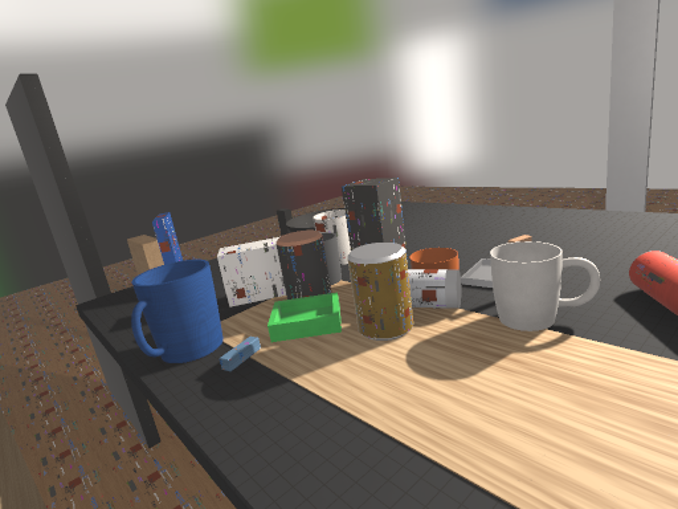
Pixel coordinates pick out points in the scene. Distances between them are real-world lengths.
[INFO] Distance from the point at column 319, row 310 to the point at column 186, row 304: 0.192 m
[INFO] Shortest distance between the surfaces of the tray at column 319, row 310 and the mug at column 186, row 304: 0.071 m
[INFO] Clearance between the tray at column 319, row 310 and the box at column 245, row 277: 0.081 m
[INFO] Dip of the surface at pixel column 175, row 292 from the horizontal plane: 88 degrees
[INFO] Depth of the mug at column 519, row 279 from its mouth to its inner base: 0.087 m
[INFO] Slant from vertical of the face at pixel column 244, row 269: 0 degrees
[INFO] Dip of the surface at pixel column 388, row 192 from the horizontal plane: 90 degrees
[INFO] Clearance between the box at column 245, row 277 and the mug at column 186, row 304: 0.079 m
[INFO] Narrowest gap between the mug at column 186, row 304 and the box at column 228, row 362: 0.048 m
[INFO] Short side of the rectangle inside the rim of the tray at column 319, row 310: 0.065 m
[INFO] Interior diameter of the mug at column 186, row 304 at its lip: 0.090 m
